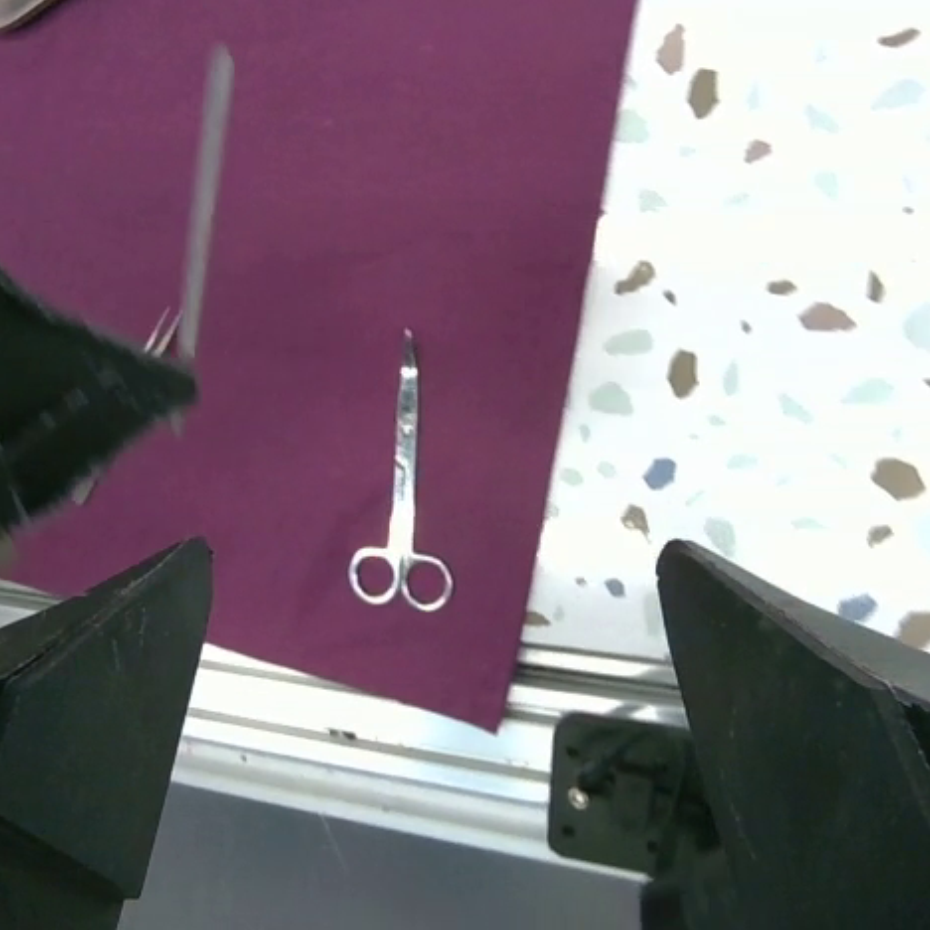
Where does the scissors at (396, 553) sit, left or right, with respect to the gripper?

Left

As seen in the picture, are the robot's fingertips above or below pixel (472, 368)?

Below

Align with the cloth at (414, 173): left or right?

Left

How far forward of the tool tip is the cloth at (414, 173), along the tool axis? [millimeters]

259 millimeters

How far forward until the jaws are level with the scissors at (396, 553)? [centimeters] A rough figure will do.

13 centimeters

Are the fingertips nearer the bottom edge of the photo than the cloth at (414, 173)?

Yes

